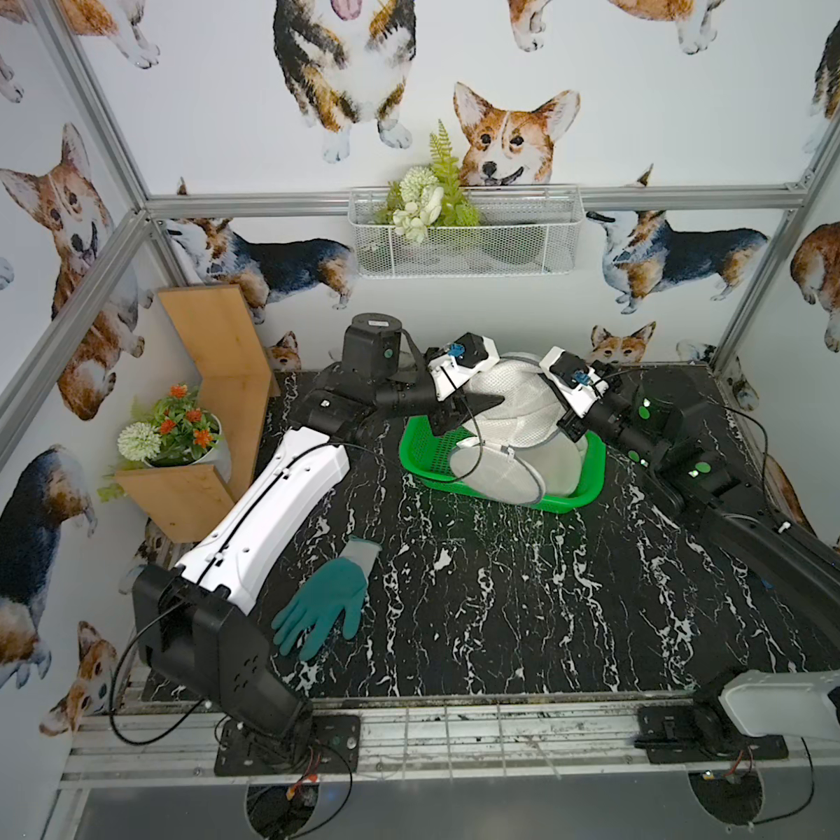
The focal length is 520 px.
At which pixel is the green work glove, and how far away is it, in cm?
(332, 586), 91.1 cm
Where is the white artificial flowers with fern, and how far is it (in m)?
(423, 199), 0.807 m
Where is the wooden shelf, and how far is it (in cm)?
(220, 336), 105.0 cm
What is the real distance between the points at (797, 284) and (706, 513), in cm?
72.1
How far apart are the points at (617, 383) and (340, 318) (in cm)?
68.9
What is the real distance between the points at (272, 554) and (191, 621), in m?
0.093
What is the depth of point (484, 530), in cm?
97.5
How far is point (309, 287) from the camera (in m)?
1.104
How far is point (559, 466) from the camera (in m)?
1.015
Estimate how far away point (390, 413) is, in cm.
63.2
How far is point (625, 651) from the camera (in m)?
0.837
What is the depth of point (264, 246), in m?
1.026
